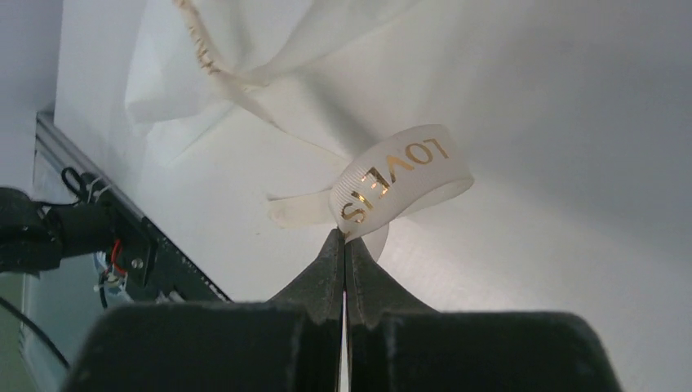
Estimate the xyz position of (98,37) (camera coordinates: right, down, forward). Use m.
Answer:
(-0.331, -0.210, 0.460)

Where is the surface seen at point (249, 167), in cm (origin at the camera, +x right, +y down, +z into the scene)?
(-9.0, -2.6, 31.9)

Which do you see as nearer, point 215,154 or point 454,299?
point 454,299

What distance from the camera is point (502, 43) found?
0.196 meters

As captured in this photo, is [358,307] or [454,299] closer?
[358,307]

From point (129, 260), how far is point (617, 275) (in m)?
0.494

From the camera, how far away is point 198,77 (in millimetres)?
309

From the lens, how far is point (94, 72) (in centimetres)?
47.3

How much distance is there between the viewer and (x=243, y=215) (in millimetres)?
328

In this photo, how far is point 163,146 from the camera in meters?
0.395

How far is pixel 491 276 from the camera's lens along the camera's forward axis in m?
0.210

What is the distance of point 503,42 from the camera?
19.5cm

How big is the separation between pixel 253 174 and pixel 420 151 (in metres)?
0.222

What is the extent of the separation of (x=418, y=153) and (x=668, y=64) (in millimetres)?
134

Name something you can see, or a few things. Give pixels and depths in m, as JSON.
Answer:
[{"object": "black rail", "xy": [122, 252], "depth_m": 0.449}]

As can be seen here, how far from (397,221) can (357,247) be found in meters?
0.125

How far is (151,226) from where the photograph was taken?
421mm

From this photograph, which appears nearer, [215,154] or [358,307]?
[358,307]
